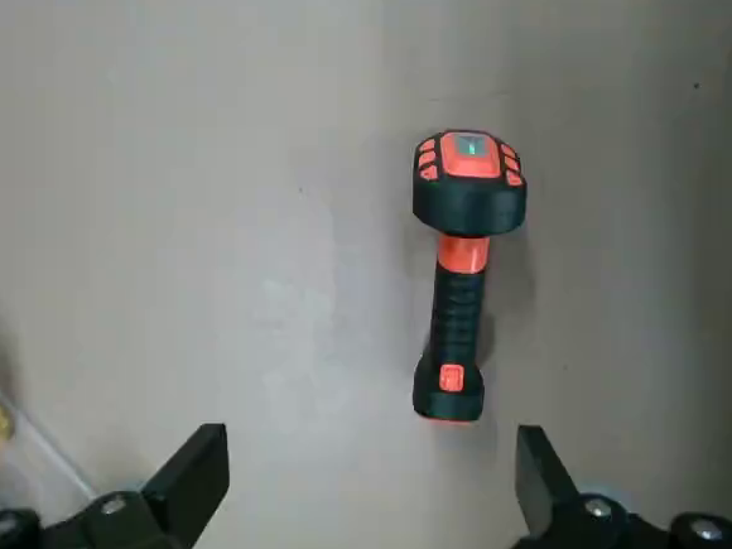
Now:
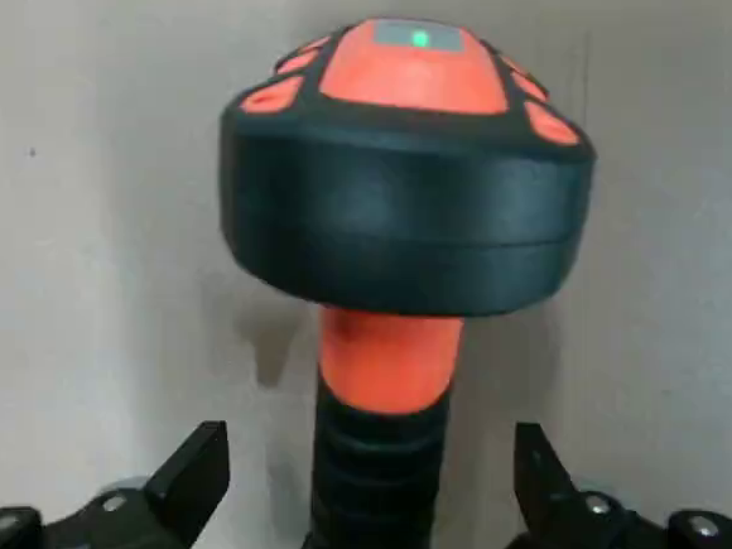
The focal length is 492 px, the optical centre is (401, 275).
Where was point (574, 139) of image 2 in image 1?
[520, 182]
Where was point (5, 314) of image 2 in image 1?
[286, 260]
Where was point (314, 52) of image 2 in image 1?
[433, 152]
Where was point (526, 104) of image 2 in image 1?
[507, 172]
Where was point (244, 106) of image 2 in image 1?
[421, 176]
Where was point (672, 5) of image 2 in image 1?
[577, 120]
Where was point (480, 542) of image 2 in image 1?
[500, 371]
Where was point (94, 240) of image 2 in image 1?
[326, 227]
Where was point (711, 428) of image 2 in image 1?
[611, 313]
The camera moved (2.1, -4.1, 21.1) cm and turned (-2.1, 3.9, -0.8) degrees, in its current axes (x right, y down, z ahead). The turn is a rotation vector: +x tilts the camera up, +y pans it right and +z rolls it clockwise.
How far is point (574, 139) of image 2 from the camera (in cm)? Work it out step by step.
Same point in image 1: (520, 182)
Lens distortion: small
Corrected for the turn = (520, 182) rotated by (2.1, -3.9, 0.8) degrees = (487, 166)
Parallax in x = 487 - 574 = -87 px
Pixels from centre = 487 - 401 = 86 px
Depth = (focal length * move right - pixels from centre * move ahead) / parallax = (492 * 2.1 - 86 * 21.1) / (-87) = (1033.2 - 1814.6) / (-87) = -781.4 / (-87) = 9.0 cm
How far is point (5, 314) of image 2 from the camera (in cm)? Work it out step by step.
Same point in image 1: (286, 260)
Lens distortion: small
Corrected for the turn = (286, 260) rotated by (2.1, -3.9, 0.8) degrees = (250, 240)
Parallax in x = 250 - 5 = 245 px
Pixels from centre = 250 - 401 = -151 px
Depth = (focal length * move right - pixels from centre * move ahead) / parallax = (492 * 2.1 - (-151) * 21.1) / 245 = (1033.2 - (-3186.1)) / 245 = 4219.3 / 245 = 17.2 cm
